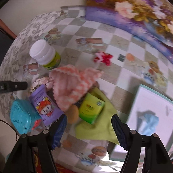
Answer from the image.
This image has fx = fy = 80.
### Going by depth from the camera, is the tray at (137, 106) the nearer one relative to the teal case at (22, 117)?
no

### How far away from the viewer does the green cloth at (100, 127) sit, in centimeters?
about 18.4 cm

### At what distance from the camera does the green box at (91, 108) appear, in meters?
about 0.187 m

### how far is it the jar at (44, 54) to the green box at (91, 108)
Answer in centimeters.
about 17.0 cm

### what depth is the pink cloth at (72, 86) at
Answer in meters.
about 0.192 m

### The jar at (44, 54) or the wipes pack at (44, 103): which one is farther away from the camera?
the wipes pack

